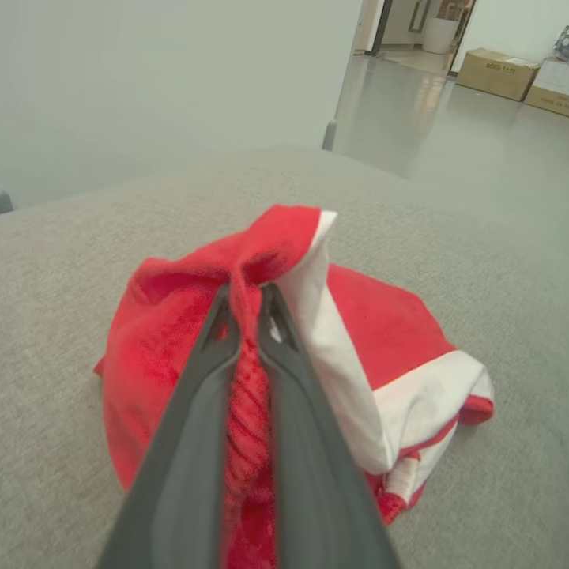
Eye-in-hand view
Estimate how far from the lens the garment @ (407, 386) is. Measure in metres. About 0.184 m.
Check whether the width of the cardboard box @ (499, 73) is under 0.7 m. Yes.
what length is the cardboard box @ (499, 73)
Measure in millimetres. It's 528 mm long.
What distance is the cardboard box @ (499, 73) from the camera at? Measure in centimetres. Its depth is about 299.1 cm.
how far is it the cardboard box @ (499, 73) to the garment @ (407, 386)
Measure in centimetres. Looks like 382.0 cm.
